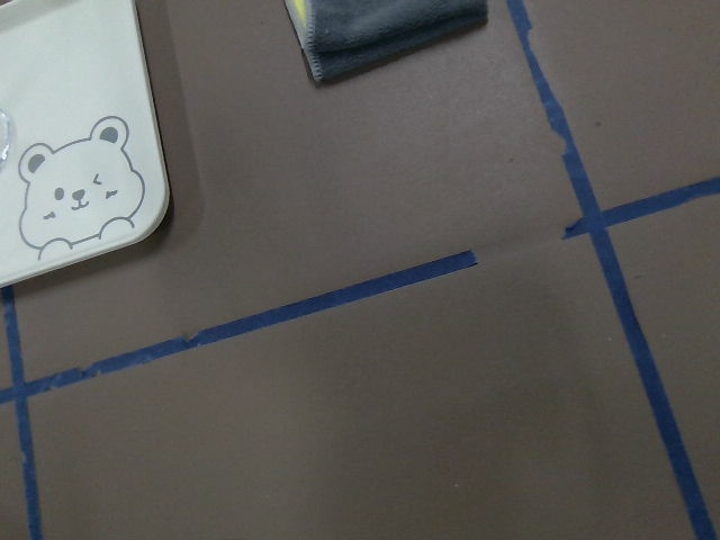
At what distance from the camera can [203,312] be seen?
1.136ft

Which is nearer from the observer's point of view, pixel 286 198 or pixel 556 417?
pixel 556 417

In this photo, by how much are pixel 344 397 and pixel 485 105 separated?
0.205 metres

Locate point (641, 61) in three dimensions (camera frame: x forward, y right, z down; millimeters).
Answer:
(318, 172, -127)

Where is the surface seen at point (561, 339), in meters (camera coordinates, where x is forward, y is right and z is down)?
(0.301, 0.116, 0.041)

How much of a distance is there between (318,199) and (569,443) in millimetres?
211

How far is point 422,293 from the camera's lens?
0.320 m

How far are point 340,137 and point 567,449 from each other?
23.6 cm

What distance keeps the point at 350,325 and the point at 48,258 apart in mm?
227

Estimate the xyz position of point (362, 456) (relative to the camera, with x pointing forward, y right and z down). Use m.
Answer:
(0.312, 0.001, 0.113)

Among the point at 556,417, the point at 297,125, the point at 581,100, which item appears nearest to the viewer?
the point at 556,417

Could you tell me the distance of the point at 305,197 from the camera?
346 mm

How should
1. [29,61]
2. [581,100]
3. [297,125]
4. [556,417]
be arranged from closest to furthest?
1. [556,417]
2. [581,100]
3. [297,125]
4. [29,61]

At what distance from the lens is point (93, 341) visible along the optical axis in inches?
14.11

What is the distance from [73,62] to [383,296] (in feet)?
0.994

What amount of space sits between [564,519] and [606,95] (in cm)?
25.0

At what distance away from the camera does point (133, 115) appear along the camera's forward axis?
1.248 ft

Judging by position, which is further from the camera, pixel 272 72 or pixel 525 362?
pixel 272 72

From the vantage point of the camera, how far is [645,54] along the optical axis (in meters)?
0.318

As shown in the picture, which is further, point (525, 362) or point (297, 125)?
point (297, 125)

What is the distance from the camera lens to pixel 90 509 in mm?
339

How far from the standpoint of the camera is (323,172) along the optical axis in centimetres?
34.6

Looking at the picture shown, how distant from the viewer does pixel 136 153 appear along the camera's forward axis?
37.4cm
